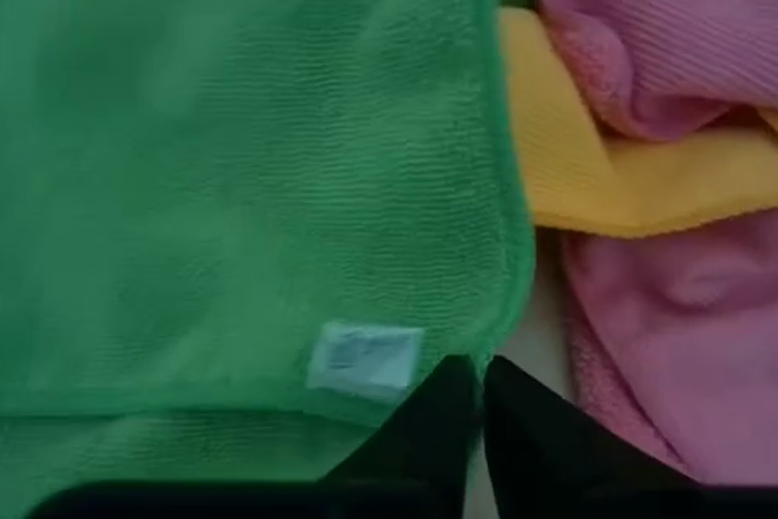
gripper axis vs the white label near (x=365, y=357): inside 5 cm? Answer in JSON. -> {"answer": true}
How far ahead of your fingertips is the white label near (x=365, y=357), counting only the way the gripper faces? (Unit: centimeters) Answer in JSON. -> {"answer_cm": 1.0}
